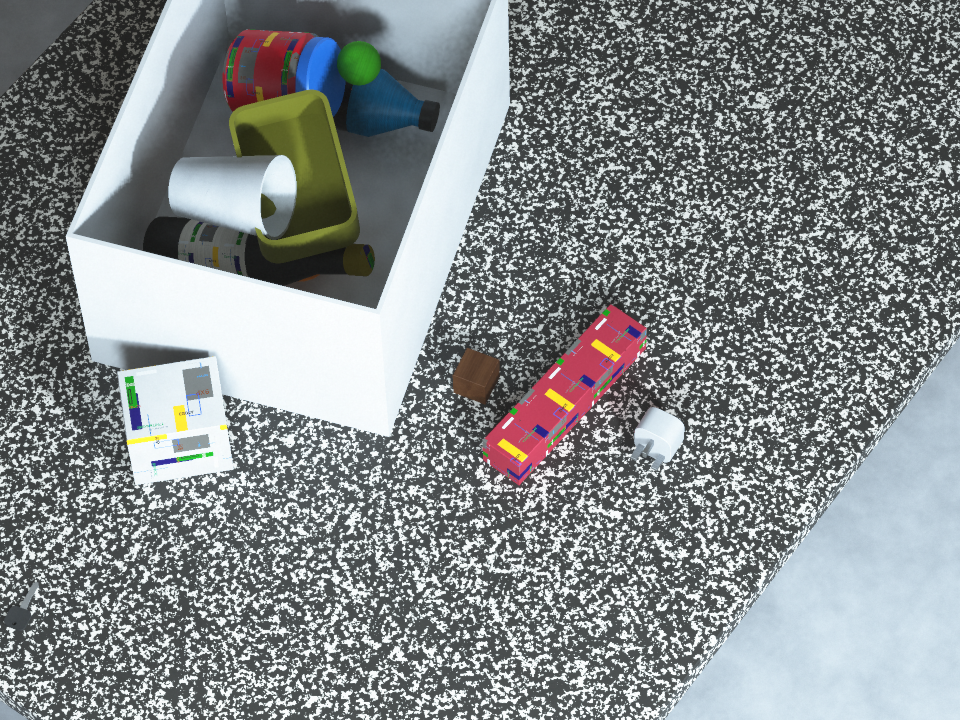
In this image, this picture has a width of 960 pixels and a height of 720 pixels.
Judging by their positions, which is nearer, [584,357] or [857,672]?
[584,357]

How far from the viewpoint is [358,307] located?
3.27 meters

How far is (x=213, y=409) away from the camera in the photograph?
3.38 metres

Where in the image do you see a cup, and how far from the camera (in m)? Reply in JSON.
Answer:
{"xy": [235, 192], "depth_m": 3.364}

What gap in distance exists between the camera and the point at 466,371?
345.4cm

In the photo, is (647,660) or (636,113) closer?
(647,660)

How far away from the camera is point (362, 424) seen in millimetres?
3452

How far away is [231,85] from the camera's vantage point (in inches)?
138.31

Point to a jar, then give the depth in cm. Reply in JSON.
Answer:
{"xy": [281, 67], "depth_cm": 349.0}

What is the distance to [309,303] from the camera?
328.9 centimetres

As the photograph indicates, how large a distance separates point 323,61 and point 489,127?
0.18 m

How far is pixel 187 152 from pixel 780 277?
602mm

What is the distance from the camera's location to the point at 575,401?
134.98 inches

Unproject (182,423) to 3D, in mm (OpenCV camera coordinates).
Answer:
(-275, 59, 3371)

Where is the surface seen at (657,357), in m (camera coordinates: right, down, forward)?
(0.170, -0.002, 3.497)

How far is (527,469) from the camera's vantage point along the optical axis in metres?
3.42

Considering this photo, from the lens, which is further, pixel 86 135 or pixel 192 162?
pixel 86 135

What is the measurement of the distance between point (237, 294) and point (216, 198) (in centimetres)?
11.1

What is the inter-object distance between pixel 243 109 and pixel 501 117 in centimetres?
32.7
